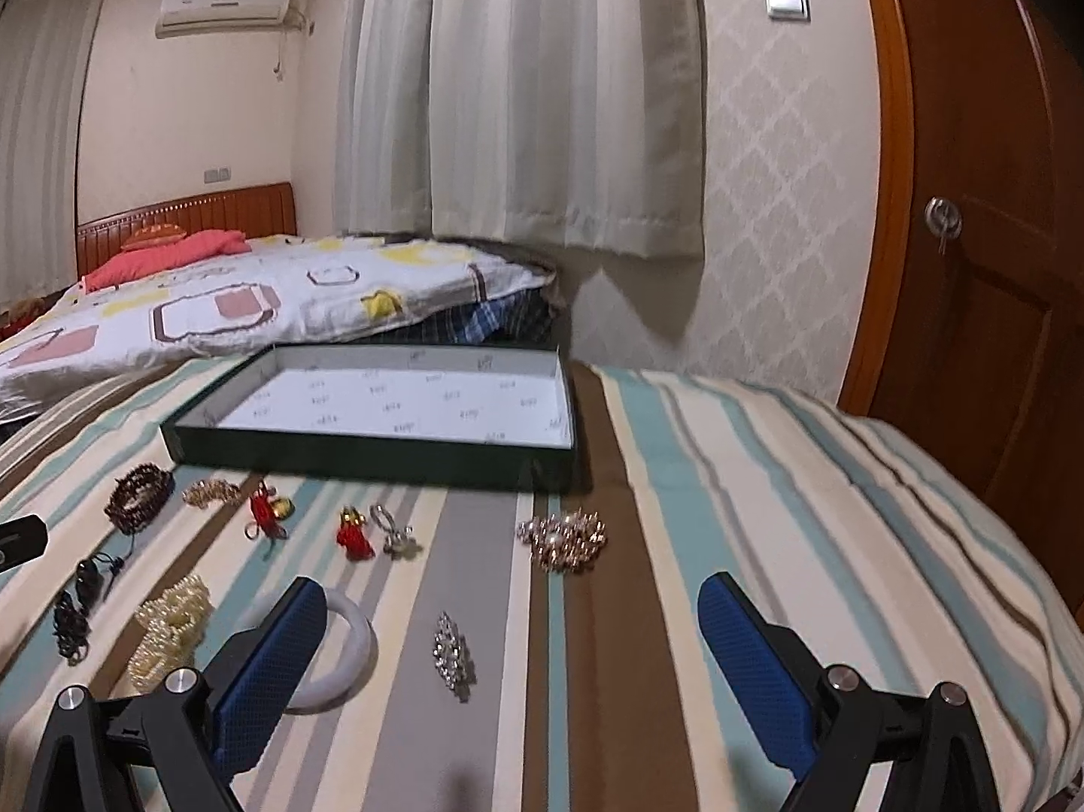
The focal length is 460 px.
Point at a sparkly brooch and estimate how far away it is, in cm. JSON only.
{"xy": [565, 537], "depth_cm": 25.0}
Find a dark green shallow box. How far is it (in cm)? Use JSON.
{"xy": [371, 458], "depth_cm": 29.7}
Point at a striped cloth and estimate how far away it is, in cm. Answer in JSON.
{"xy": [748, 504], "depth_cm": 29.4}
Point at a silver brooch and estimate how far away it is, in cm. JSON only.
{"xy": [455, 653], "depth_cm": 18.4}
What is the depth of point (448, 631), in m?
0.196
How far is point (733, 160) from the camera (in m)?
0.670
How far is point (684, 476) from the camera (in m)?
0.324
